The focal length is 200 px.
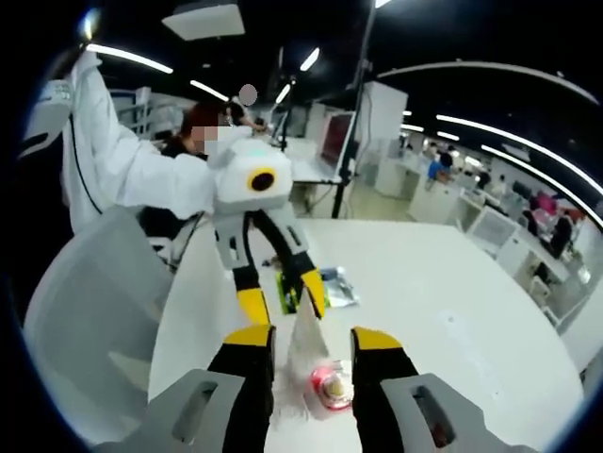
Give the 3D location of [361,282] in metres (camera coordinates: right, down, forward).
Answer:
(0.109, 0.107, 0.440)

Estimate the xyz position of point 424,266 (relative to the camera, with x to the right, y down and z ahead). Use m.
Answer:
(0.333, 0.093, 0.532)

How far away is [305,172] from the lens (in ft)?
2.388

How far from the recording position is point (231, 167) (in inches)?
6.14

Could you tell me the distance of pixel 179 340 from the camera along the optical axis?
0.776ft

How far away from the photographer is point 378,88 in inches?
127.87

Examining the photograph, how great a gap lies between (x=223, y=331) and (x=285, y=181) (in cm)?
25.9

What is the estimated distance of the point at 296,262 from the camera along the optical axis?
198 mm

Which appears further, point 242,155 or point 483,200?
point 483,200

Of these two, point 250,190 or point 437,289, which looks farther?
point 437,289

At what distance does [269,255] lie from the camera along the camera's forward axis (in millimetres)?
477

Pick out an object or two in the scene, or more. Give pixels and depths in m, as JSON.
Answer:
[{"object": "pink-capped jar", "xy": [331, 386], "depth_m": 0.104}]

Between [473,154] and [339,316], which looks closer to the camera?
[339,316]

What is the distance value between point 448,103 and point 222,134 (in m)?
5.137

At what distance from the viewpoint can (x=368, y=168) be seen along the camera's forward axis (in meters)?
3.799

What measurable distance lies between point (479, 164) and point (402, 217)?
96.30 inches

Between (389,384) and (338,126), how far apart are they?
2.526 feet

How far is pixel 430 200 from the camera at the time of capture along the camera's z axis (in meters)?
2.347
